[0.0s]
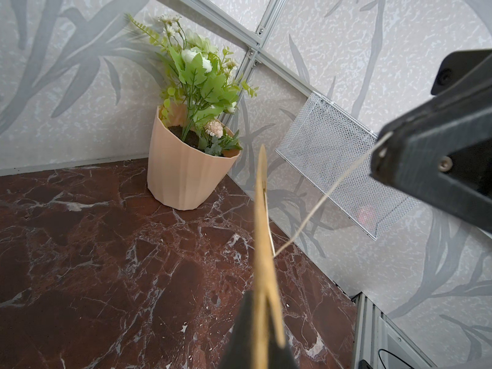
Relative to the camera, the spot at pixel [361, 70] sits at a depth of 54 cm.
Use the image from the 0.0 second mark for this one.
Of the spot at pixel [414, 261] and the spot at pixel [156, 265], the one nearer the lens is the spot at pixel [156, 265].
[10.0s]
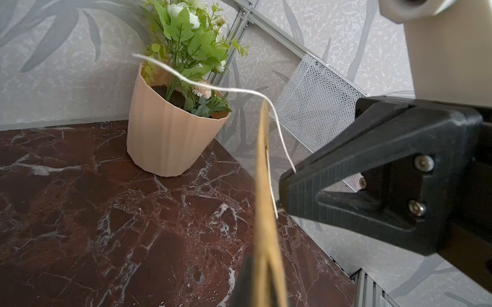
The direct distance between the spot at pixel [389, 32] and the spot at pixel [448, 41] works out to 54 cm.
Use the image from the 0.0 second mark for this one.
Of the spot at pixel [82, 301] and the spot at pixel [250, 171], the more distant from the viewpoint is the spot at pixel [250, 171].
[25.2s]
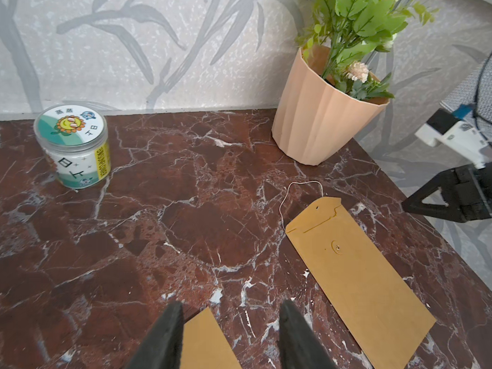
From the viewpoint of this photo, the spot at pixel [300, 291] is 38 cm away.
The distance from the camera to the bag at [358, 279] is 43 cm.
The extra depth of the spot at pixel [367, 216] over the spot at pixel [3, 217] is 25 cm.
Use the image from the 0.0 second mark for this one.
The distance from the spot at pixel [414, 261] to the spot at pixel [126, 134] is 85 cm.
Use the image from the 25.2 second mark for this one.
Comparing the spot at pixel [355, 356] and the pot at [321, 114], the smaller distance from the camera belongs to the spot at pixel [355, 356].
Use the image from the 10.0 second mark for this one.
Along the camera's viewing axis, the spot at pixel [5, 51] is 38 cm out.
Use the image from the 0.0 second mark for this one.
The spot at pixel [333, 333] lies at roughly 49 cm from the camera.
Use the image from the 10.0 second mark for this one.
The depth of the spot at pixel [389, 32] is 51 cm.
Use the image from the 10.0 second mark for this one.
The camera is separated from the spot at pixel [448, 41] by 10 cm.
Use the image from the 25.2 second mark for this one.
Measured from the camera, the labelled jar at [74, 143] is 29 cm away.
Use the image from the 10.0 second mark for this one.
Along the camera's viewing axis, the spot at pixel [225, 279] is 43 cm out.
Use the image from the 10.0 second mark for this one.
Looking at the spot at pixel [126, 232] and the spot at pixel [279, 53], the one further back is the spot at pixel [279, 53].
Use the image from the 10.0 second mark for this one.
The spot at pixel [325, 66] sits 55 cm from the camera.
